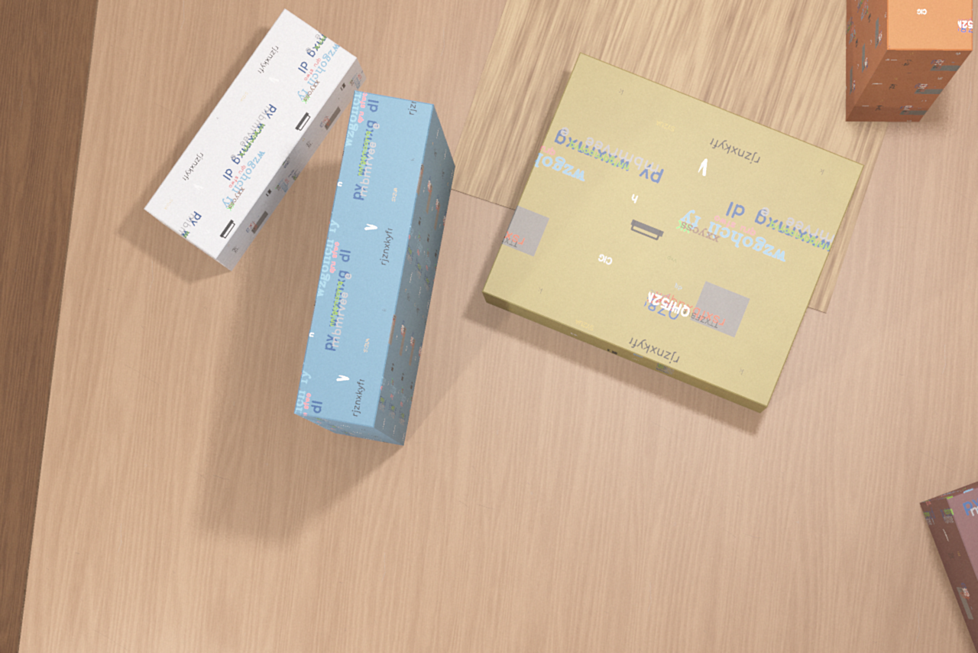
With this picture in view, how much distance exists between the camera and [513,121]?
2083mm

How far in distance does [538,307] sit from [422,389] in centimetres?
13.4

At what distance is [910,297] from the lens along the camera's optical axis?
2.065 m

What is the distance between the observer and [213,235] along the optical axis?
6.552 ft

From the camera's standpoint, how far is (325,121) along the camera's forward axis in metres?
2.052

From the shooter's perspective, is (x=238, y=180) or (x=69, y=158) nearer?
(x=238, y=180)

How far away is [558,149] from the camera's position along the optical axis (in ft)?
6.541

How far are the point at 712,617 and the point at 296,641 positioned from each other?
0.303m

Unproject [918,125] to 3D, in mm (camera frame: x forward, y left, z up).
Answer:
(2075, -316, 147)

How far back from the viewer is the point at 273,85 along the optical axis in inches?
78.91

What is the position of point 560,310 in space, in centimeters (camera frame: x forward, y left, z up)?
(198.4, -5.0, 1.1)

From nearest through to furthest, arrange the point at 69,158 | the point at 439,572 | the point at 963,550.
the point at 963,550
the point at 439,572
the point at 69,158

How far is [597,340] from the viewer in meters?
2.001

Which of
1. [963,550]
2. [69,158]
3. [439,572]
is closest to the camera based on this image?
[963,550]

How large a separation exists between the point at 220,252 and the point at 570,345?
26.8 cm

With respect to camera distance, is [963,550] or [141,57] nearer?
[963,550]

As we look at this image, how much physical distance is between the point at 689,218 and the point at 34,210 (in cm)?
114.4

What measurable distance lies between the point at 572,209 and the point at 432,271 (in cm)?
12.1

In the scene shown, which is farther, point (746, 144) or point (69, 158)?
point (69, 158)

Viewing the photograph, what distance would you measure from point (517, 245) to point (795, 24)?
280 millimetres

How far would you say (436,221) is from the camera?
199.5 cm

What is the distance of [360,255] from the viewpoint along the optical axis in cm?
178.9

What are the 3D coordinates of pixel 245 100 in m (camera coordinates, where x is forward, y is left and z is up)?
(2.004, 0.173, 0.160)
